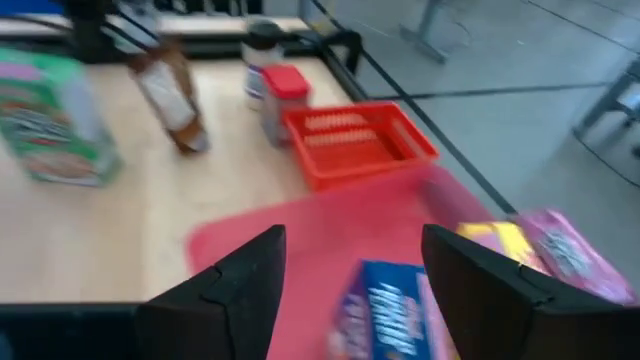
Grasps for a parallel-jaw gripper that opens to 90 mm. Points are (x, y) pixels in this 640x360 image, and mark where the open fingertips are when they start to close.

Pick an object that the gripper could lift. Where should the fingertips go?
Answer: [[133, 97], [196, 64]]

